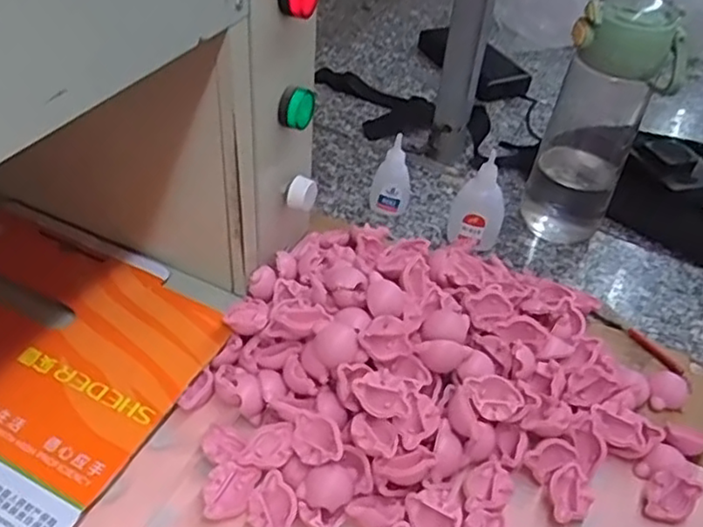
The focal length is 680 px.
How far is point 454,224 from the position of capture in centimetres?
58.3

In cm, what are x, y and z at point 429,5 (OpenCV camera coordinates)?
(10.3, -34.1, 89.7)

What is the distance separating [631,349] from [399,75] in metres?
0.428

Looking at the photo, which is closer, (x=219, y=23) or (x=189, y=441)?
(x=219, y=23)

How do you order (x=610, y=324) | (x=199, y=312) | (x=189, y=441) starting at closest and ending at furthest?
(x=189, y=441) < (x=199, y=312) < (x=610, y=324)

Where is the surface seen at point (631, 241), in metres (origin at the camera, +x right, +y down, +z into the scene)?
(0.251, -0.020, 0.609)

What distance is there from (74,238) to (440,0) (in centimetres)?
59.3

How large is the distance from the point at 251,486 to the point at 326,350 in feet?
0.298

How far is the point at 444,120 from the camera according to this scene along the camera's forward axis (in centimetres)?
65.6

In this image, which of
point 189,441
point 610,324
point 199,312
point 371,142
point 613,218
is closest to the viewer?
point 189,441

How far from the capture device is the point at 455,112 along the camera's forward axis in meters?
0.651

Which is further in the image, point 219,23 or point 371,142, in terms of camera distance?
point 371,142

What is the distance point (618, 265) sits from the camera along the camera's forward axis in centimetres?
58.1

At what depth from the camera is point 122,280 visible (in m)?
0.493

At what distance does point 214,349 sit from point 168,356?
2.9 cm

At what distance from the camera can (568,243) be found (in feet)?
1.958

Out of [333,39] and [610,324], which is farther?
[333,39]

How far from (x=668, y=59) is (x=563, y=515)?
0.312 meters

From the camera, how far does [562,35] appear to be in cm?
78.6

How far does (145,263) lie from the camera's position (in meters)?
0.508

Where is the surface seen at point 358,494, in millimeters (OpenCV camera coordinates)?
(4, 136, 399)

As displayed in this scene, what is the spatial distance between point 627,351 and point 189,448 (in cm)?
32.4

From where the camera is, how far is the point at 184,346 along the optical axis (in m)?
0.451
